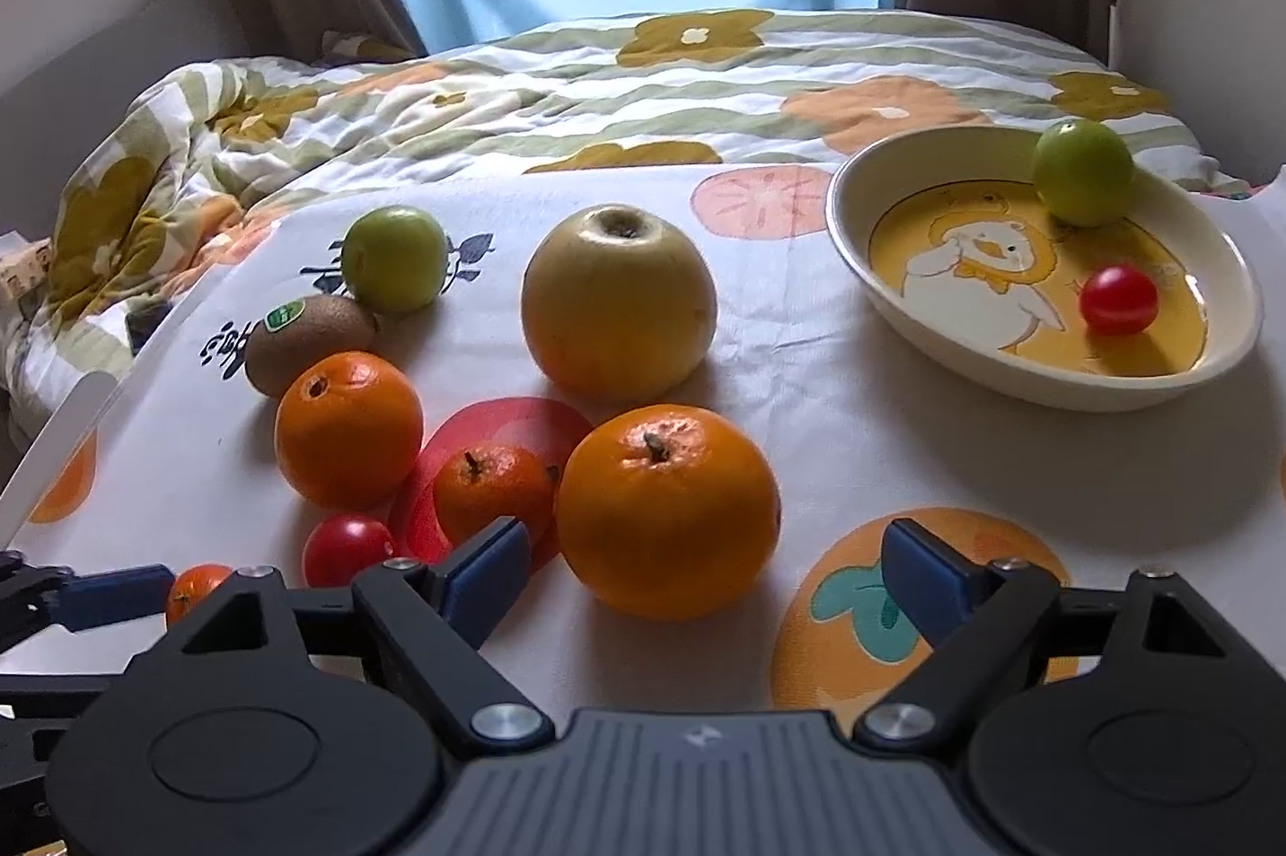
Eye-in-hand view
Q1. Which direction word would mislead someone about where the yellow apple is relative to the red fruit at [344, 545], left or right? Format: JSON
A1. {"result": "left"}

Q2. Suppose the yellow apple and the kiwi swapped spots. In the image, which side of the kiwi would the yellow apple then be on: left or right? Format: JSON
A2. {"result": "left"}

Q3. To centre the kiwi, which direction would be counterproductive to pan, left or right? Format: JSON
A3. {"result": "right"}

